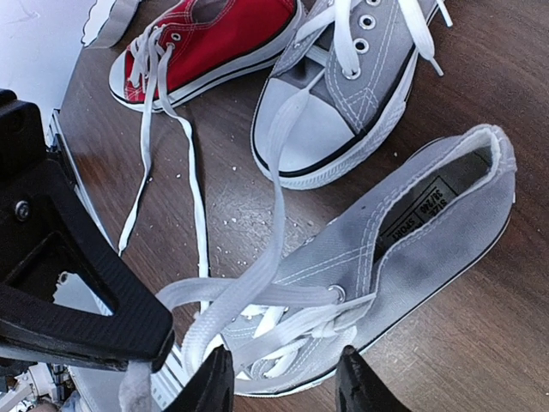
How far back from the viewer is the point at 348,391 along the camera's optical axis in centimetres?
7.3

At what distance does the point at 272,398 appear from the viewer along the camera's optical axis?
0.216 m

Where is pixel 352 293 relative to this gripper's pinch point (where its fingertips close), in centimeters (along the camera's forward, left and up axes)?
(2.8, -3.1, 1.5)

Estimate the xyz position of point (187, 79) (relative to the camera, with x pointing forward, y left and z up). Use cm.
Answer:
(22.7, 7.8, 10.7)

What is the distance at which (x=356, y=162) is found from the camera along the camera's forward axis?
160 millimetres

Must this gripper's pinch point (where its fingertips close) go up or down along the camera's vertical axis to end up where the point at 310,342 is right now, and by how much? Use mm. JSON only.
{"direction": "down", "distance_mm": 26}

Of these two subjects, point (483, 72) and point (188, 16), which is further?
point (188, 16)

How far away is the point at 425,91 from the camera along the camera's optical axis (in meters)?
0.156

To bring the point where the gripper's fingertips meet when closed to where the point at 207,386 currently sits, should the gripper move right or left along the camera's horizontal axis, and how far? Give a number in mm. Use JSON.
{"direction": "left", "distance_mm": 21}

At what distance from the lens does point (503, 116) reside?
0.131 m

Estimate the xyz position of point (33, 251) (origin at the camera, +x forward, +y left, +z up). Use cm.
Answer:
(7.7, 8.7, -1.7)

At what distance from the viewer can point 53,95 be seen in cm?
53.6

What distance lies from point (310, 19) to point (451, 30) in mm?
95

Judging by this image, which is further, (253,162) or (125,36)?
(125,36)

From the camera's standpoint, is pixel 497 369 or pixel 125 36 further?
pixel 125 36

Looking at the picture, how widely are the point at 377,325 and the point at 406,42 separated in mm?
153

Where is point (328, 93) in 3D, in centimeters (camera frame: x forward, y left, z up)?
(14.6, -2.6, 5.9)

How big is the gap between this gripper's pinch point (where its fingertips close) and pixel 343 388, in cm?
2.3

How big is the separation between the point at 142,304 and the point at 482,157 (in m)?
0.163

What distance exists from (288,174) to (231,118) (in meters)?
0.103

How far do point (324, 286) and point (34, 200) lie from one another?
0.408 feet

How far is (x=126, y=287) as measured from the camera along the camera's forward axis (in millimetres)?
71

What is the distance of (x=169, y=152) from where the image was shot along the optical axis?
0.281 m

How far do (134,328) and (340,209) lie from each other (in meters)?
0.149

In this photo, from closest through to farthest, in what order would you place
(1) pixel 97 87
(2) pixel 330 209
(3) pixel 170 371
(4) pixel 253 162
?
(2) pixel 330 209
(4) pixel 253 162
(3) pixel 170 371
(1) pixel 97 87

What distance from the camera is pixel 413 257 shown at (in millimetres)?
128

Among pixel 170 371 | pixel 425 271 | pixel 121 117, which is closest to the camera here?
pixel 425 271
